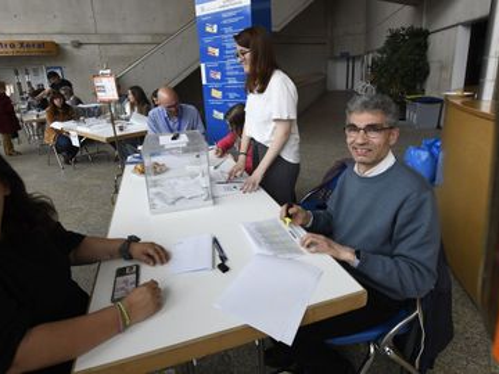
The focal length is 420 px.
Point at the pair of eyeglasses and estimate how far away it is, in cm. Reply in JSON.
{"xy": [366, 129], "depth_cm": 125.8}
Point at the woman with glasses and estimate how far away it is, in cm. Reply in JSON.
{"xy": [268, 119], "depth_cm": 189.6}
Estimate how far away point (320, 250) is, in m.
1.207
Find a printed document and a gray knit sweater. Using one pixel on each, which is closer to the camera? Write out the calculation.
Printed document: at (272, 295), depth ~ 105.4 cm
Gray knit sweater: at (386, 229), depth ~ 120.6 cm
Depths: 105.4 < 120.6
Closer to the camera: printed document
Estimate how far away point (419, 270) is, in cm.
112.1
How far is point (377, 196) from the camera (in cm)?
123.0
